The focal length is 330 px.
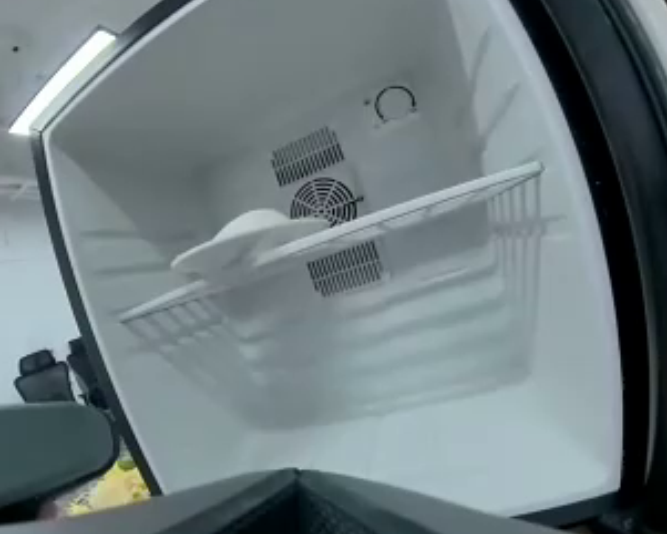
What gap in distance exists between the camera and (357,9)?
0.854 feet

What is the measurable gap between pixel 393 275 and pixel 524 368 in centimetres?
18.7

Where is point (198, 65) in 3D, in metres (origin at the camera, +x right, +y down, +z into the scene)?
(-0.116, -0.182, 0.267)

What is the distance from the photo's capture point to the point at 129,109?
281mm

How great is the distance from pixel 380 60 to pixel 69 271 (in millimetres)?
378

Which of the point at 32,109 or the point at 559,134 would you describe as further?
the point at 32,109

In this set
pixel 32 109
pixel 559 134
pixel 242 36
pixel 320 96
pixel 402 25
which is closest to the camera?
pixel 559 134

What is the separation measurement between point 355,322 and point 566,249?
0.27 m

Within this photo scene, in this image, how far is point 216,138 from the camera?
0.40m

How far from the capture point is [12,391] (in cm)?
221.6

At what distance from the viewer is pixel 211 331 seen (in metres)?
0.41

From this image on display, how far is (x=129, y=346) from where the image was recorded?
0.935ft

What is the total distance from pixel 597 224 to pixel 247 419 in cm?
43.2

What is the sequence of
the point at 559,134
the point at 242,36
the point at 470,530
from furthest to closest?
the point at 242,36 > the point at 559,134 > the point at 470,530

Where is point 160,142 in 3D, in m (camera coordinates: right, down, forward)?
(-0.197, -0.149, 0.355)

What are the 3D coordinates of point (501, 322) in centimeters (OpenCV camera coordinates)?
(20.0, 6.2, 37.3)

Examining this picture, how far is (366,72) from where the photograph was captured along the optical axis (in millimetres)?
358

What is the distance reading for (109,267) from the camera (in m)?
0.29

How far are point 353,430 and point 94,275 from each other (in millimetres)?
321

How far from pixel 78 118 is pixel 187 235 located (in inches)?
7.78

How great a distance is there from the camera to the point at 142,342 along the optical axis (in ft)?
0.99

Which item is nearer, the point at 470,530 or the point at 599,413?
the point at 470,530

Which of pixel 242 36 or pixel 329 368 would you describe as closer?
pixel 242 36
